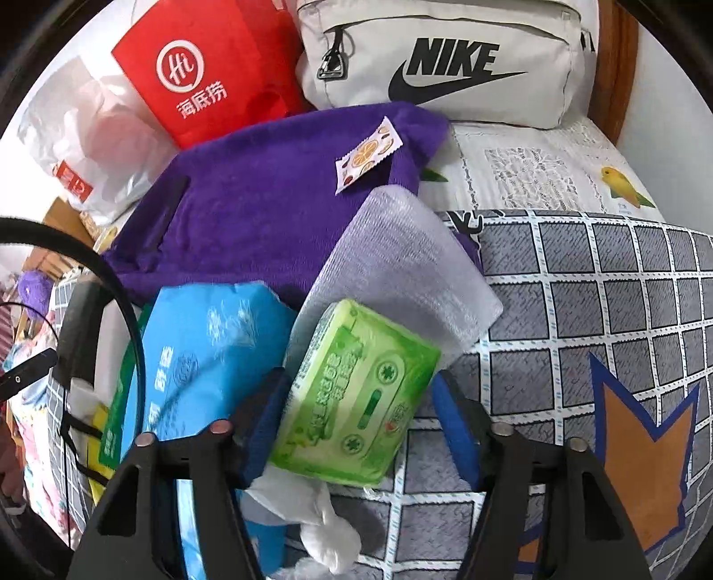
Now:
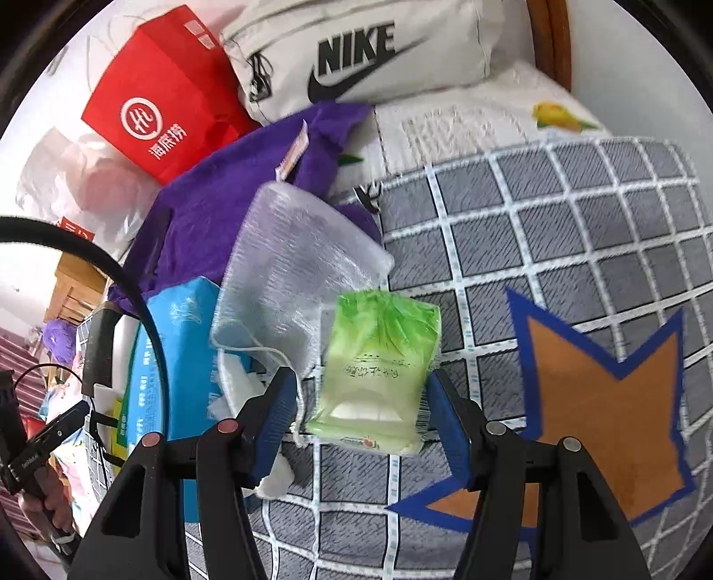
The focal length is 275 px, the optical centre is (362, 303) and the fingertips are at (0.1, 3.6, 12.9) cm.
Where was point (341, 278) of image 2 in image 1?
[443, 317]
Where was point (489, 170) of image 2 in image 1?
[585, 234]
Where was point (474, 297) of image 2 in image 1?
[565, 359]
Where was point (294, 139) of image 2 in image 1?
[371, 134]
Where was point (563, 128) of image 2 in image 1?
[629, 200]
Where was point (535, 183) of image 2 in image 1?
[620, 257]
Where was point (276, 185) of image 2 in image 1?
[393, 190]
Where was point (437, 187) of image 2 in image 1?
[539, 239]
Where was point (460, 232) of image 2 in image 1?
[558, 292]
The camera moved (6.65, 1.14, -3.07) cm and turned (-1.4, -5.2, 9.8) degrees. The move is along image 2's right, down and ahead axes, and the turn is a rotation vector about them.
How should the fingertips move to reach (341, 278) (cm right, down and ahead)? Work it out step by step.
Same point in image 1: (443, 317)
Lens distortion: small
Corrected for the turn = (443, 317) rotated by (1.4, 5.2, -9.8) degrees = (471, 294)
Disparity in x = 471 - 341 = 130 px
Pixels from centre = 471 - 362 = 109 px
Depth = (focal length * move right - pixels from centre * move ahead) / disparity = (275 * 6.65 - 109 * (-3.07)) / 130 = (1828.75 - (-334.63)) / 130 = 2163.38 / 130 = 16.6 cm
Right of the camera = (x - centre x) * depth / focal length = (341 - 362) * 16.6 / 275 = -1.3 cm
Down from the camera = (y - centre y) * depth / focal length = (278 - 303) * 16.6 / 275 = -1.5 cm
Offset = (right, down, depth) - fingertips = (-1.3, -1.5, 16.6) - (0.1, 3.6, 12.9) = (-1.4, -5.1, 3.7) cm
If I closed now, would that point be between the fingertips? no
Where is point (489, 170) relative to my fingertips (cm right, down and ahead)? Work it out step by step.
Same point in image 1: (585, 234)
Lens distortion: too large to triangulate
Depth by eye ≈ 14.8 cm
Right of the camera ≈ 8.2 cm
Down from the camera ≈ -8.6 cm
Offset = (right, down, depth) - fingertips = (8.2, -8.6, 14.8) - (0.1, 3.6, 12.9) = (8.1, -12.2, 1.9) cm
If I closed now, would that point be between the fingertips? no
